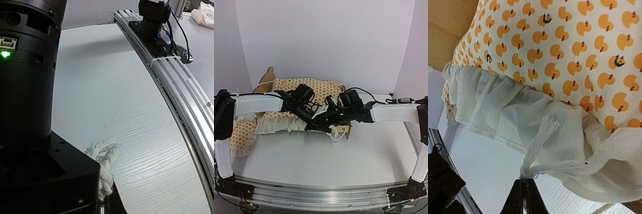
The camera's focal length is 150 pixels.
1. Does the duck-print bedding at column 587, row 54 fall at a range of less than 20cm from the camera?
Yes.
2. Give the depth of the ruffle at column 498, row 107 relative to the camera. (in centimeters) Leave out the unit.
17.6
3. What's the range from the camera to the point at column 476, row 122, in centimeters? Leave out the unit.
18.6
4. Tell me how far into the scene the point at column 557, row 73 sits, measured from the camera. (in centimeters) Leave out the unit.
15.0
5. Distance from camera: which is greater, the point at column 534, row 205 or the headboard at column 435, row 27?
headboard at column 435, row 27
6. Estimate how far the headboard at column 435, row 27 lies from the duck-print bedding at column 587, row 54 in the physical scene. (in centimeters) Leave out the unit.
29.3
